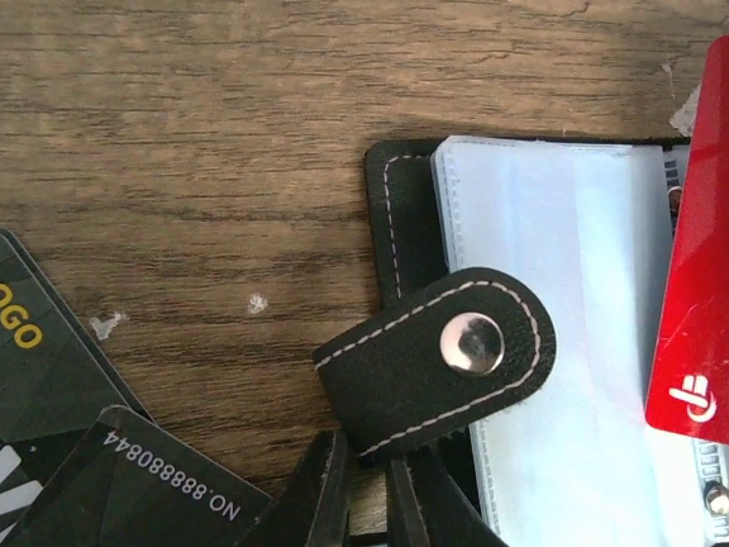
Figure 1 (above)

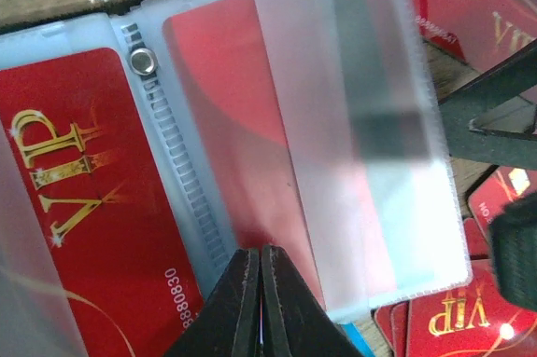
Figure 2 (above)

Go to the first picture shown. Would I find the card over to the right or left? left
